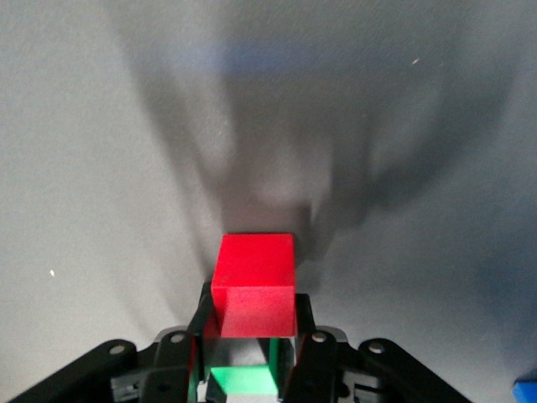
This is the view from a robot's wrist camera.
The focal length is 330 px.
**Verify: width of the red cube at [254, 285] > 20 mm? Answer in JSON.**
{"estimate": true}

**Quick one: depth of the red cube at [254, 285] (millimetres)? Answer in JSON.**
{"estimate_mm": 139}

